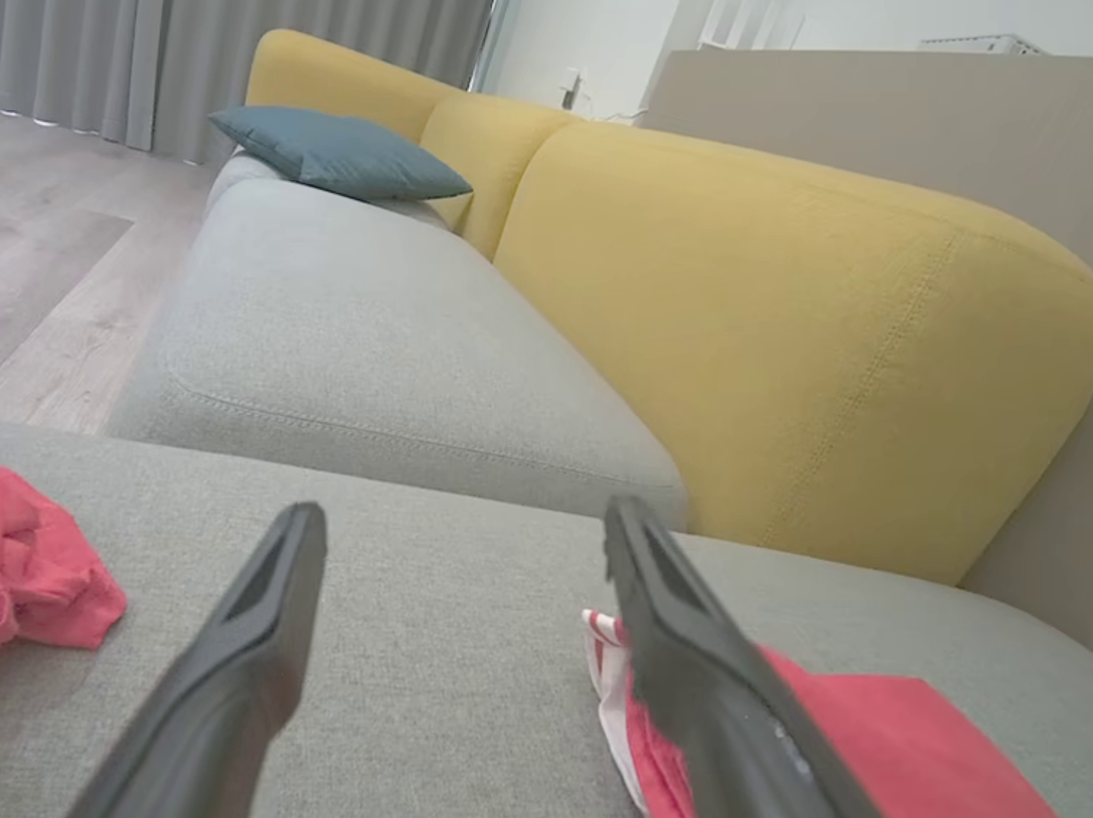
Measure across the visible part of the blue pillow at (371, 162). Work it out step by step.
Physical span ≈ 66.2 cm
Opposite edges: (210, 118), (472, 190)
Span in the image = √((472 - 210)² + (190 - 118)²) = 272 px
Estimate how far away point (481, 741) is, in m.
0.272
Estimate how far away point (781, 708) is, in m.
0.070
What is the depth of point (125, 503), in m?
0.345
